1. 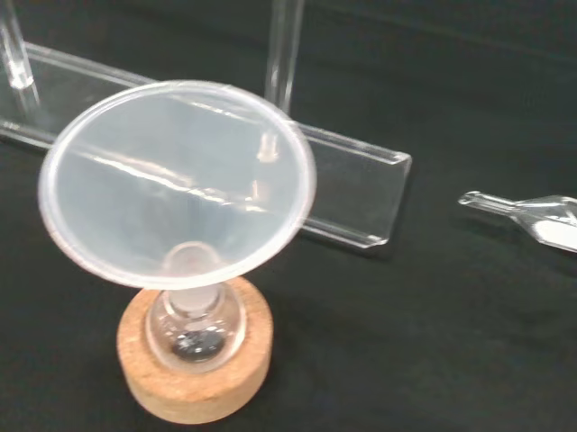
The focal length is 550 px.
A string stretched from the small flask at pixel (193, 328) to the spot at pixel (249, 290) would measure 45 mm.
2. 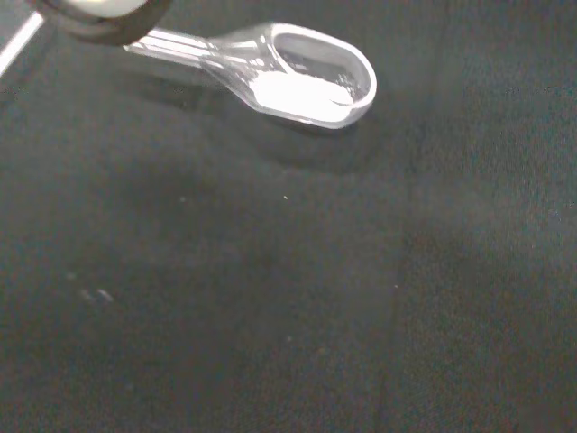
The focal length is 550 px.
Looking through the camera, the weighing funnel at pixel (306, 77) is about 233 mm away.
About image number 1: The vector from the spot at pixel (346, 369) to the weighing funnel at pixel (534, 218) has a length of 185 mm.
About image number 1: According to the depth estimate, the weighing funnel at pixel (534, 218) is 395 mm from the camera.
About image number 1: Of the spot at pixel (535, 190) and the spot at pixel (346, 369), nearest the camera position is the spot at pixel (346, 369).
